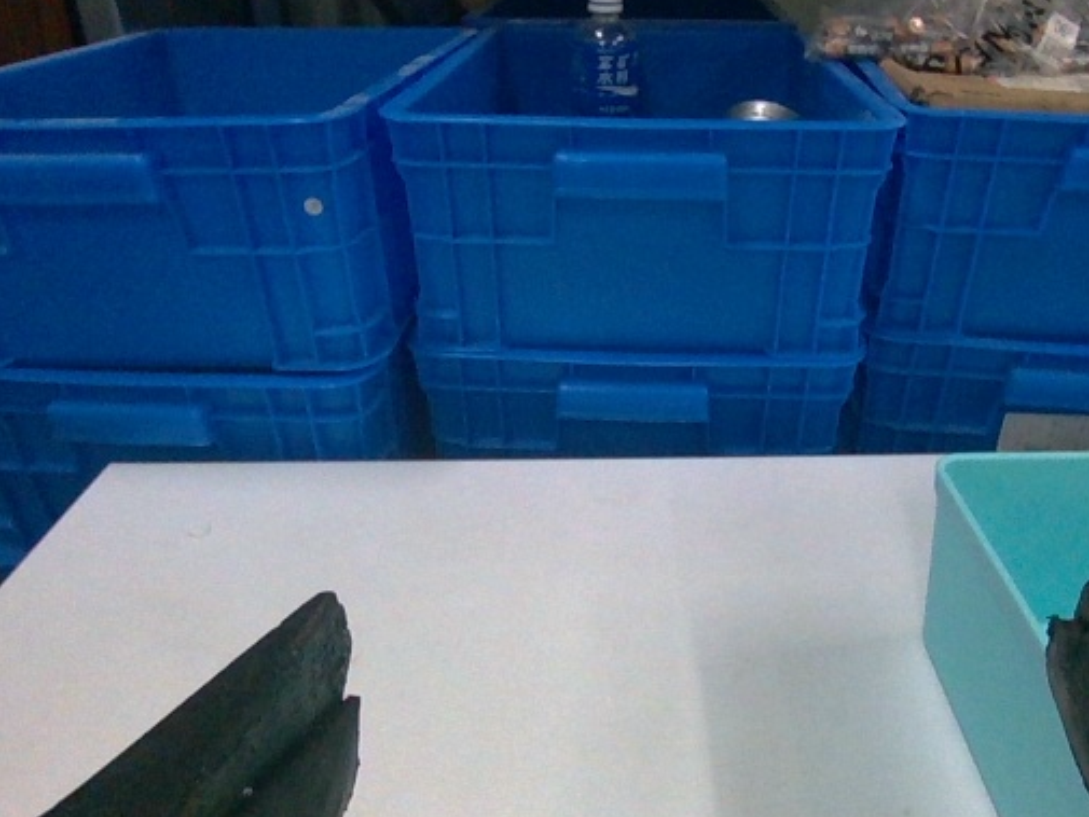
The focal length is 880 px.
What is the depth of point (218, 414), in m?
0.57
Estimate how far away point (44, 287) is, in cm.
53.6
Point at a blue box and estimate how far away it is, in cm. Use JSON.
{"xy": [676, 229], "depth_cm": 54.7}
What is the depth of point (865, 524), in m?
0.52
